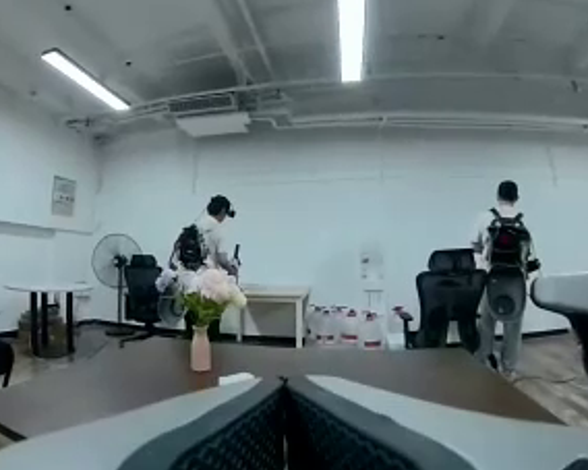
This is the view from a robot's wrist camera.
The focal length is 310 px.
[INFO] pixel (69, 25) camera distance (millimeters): 2268
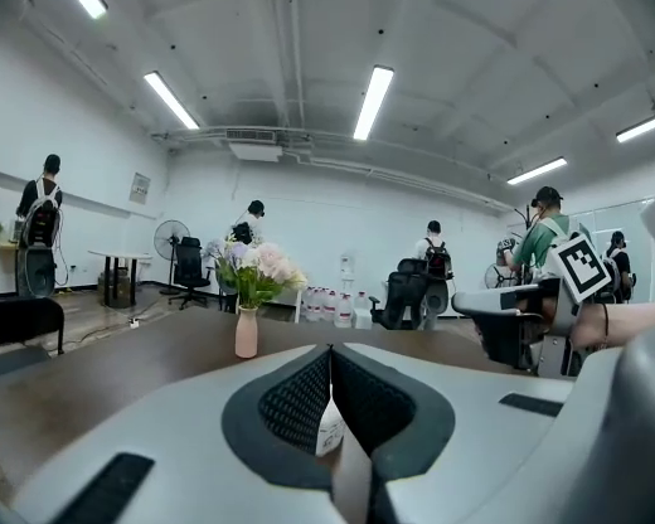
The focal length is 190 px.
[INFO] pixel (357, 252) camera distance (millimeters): 3442
